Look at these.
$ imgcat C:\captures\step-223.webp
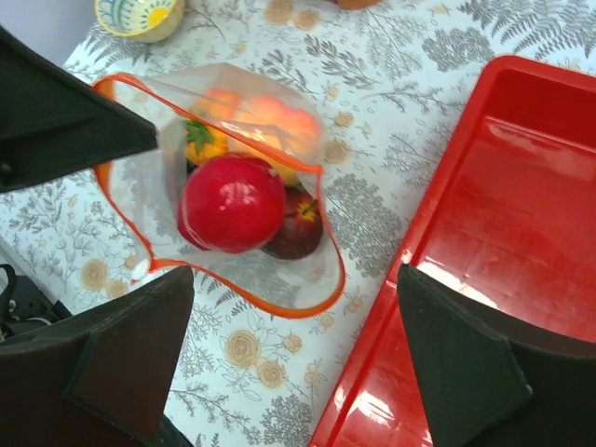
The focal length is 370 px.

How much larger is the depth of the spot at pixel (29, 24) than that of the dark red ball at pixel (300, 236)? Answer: 196 millimeters.
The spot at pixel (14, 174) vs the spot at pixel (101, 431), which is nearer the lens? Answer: The spot at pixel (101, 431).
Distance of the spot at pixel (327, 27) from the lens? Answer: 437 millimeters.
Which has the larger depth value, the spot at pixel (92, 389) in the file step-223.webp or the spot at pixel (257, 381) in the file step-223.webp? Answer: The spot at pixel (257, 381) in the file step-223.webp.
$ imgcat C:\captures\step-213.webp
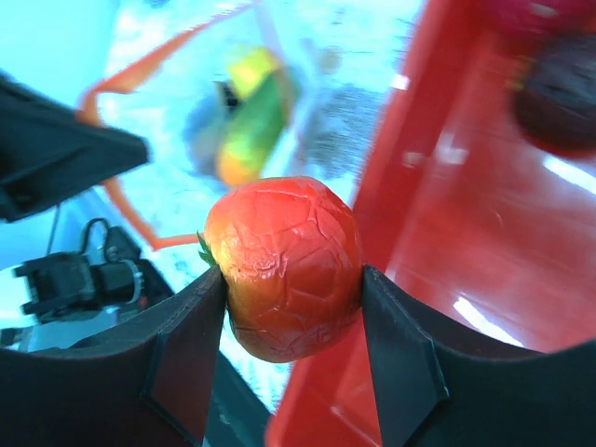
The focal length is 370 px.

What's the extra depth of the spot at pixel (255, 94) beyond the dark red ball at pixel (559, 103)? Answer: 126 millimeters.
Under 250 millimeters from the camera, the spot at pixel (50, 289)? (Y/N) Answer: N.
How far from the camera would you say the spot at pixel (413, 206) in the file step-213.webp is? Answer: 290 millimeters.
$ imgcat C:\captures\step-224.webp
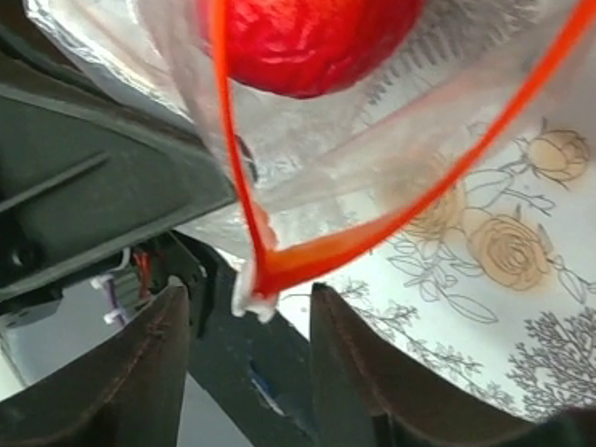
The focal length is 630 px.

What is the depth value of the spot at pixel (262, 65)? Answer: 147 millimeters.
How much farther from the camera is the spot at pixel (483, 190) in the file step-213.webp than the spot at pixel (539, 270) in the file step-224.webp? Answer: 49 millimeters.
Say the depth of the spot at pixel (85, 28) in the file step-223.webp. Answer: 553 millimeters.
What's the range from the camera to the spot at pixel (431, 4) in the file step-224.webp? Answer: 210 millimeters.
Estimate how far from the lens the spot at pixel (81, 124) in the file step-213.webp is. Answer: 206 millimeters.
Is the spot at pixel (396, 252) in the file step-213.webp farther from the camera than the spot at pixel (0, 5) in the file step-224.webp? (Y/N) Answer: Y.
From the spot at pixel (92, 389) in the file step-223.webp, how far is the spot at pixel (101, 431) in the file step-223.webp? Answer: 12 millimeters.
